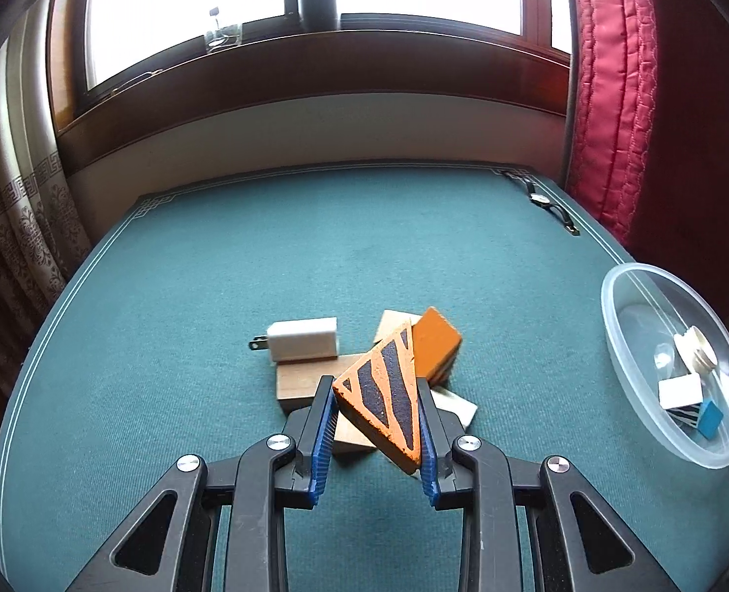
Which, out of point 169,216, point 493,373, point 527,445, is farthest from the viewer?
point 169,216

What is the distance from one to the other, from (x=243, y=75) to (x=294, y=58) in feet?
0.28

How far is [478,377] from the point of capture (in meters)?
0.18

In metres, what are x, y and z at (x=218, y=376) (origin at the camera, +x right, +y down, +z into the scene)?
(-0.102, 0.056, 0.189)

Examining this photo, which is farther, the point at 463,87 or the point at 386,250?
the point at 463,87

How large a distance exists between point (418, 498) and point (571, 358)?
154 millimetres

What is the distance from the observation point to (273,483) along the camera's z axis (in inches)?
2.44

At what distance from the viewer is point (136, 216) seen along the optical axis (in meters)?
0.40

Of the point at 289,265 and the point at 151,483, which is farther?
the point at 289,265

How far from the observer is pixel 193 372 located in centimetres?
19.0

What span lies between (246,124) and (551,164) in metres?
0.58

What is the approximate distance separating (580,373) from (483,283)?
0.376 feet

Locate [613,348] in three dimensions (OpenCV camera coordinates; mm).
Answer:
(173, 35, 156)

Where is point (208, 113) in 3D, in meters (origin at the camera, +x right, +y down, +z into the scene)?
(-0.260, -0.306, 0.390)

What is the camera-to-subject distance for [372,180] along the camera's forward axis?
0.41m

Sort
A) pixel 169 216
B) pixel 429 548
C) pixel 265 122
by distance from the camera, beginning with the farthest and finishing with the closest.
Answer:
pixel 265 122, pixel 169 216, pixel 429 548

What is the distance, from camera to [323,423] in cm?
9.0

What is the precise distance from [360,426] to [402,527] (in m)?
0.08

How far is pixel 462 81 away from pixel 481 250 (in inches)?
13.25

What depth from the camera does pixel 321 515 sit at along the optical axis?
0.412 ft

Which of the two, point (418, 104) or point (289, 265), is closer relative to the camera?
point (289, 265)

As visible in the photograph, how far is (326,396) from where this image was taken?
10.3 cm

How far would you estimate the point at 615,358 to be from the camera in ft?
0.55
